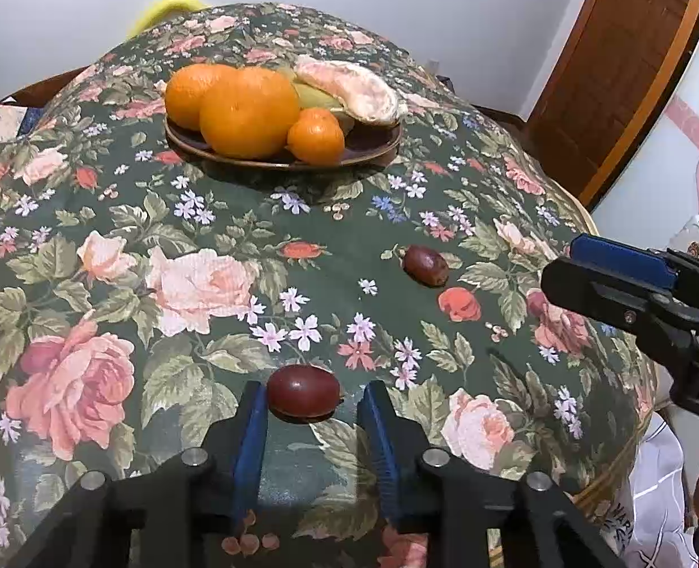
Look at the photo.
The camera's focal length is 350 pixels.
Measured from the camera, point (x=416, y=46) is 1445 millimetres away.
Measured from the camera, point (x=359, y=115) is 228 millimetres away.
Measured from the camera, point (x=200, y=195) is 194 millimetres away.
Measured from the camera, point (x=584, y=132) is 1557 millimetres away.
Measured from the camera, point (x=430, y=28) is 1363 millimetres away.
